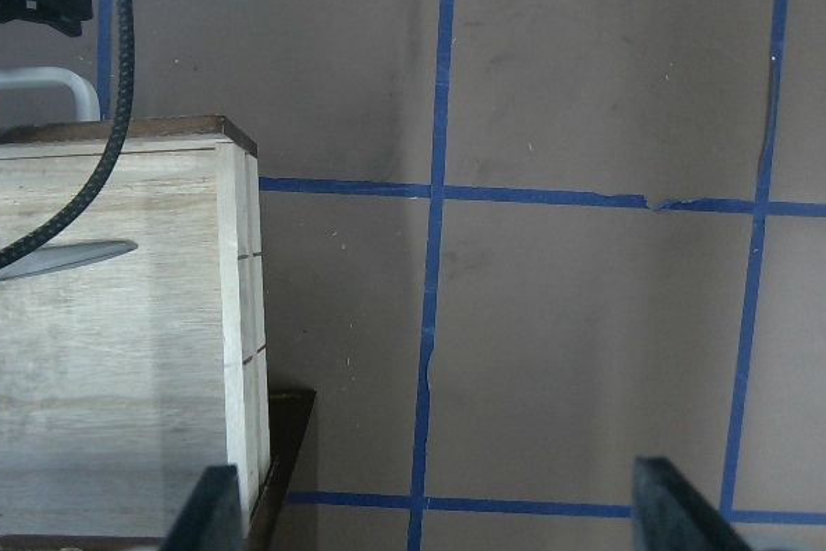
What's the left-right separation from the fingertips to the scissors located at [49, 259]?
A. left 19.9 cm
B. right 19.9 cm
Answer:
A
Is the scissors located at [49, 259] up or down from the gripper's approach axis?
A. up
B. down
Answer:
A
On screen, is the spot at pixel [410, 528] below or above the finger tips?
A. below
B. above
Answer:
A
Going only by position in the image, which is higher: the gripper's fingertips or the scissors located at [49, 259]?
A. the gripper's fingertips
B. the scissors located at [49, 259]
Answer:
B
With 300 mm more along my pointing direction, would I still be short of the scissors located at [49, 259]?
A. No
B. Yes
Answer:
A
